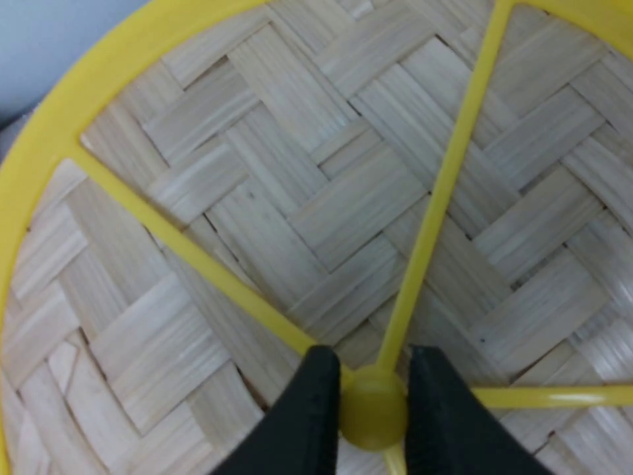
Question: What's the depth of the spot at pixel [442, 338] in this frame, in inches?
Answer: 5.3 inches

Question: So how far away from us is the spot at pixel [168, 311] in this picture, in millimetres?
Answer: 148 millimetres

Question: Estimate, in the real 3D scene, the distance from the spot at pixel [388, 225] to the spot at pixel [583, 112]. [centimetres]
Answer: 5.6 centimetres

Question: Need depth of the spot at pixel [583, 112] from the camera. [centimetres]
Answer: 14.4 centimetres

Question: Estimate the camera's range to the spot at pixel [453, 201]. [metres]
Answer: 0.145 metres

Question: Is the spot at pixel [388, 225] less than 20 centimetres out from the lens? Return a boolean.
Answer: true

